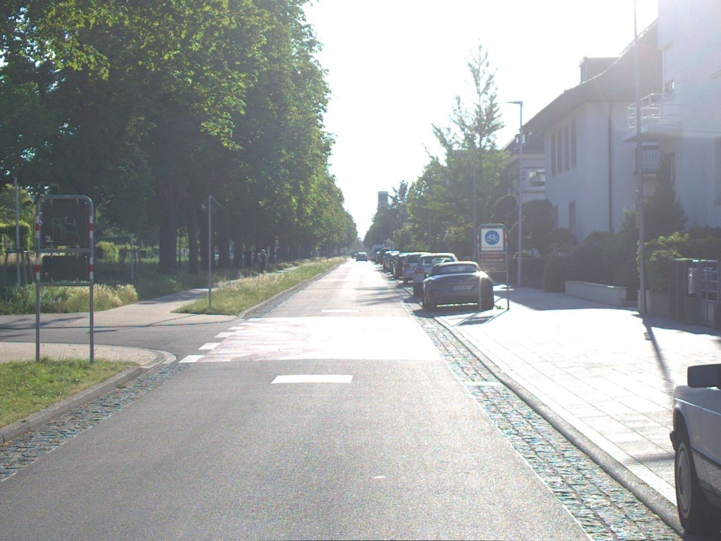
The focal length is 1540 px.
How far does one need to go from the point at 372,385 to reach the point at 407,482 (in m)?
7.69

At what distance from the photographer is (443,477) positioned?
35.0ft

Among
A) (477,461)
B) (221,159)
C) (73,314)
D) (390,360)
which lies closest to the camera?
(477,461)

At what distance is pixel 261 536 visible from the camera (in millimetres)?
8287

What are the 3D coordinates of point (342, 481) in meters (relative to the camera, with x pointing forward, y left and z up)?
(10.52, 0.12, -1.43)

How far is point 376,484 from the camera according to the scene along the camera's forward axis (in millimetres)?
10336

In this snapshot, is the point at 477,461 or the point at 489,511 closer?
the point at 489,511

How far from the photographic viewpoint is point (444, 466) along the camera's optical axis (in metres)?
11.1

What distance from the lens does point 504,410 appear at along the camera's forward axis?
1561cm

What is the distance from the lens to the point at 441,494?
9885 mm

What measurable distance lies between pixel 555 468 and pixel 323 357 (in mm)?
11576

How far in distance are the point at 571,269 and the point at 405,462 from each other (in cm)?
3669

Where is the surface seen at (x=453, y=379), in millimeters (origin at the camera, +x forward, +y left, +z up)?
(19085, -1153, -1342)

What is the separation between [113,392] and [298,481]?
783 centimetres

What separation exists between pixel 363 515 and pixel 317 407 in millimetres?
6517

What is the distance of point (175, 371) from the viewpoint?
2088 centimetres

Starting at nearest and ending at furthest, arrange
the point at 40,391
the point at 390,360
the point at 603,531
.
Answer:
the point at 603,531 → the point at 40,391 → the point at 390,360

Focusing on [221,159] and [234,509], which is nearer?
[234,509]

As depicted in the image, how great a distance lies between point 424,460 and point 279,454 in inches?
45.1

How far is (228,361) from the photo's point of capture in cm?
2221

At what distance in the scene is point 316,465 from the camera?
11240 millimetres

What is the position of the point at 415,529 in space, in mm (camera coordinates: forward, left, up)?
(8606, -307, -1436)

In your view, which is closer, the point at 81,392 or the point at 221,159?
the point at 81,392
